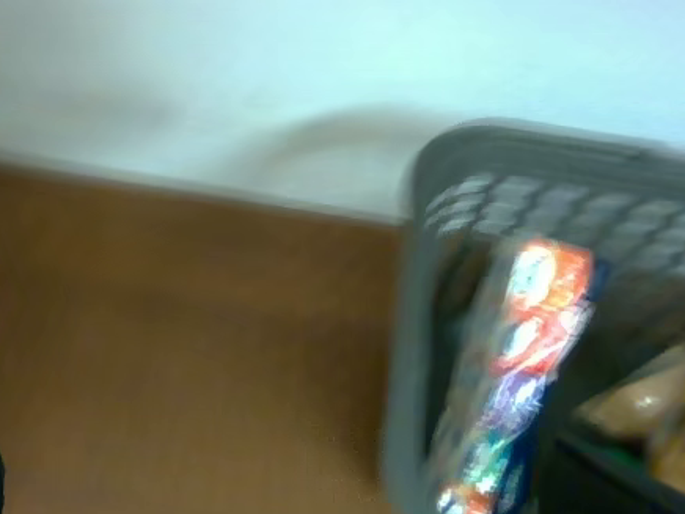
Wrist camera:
[INFO] the basket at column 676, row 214 horizontal offset from tool tip: 30 centimetres right.
[INFO] the basket depth value: 39 centimetres.
